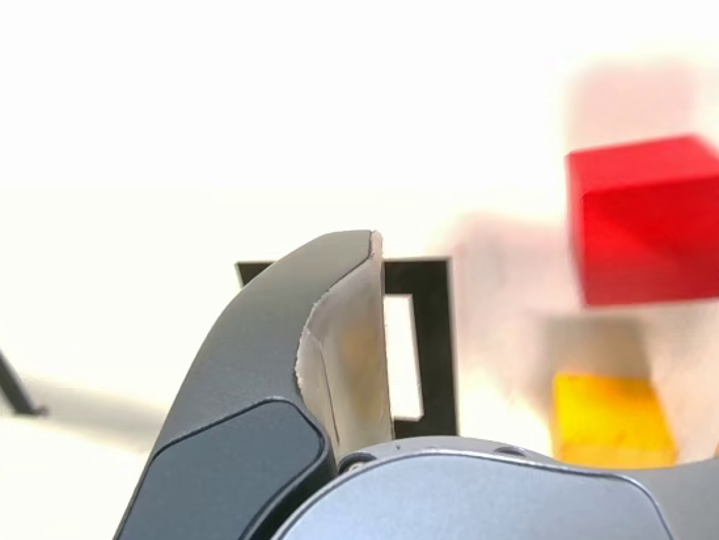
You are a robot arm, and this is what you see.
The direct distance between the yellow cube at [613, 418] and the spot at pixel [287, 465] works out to 173 millimetres.
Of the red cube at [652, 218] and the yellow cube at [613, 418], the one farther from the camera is the yellow cube.
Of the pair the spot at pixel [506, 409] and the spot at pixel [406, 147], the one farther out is the spot at pixel [506, 409].
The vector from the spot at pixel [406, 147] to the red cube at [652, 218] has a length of 88 millimetres.
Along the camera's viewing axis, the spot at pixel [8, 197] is 250 millimetres out.
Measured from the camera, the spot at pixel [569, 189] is 175 millimetres away.
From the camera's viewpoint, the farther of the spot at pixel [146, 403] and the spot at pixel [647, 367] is the spot at pixel [146, 403].
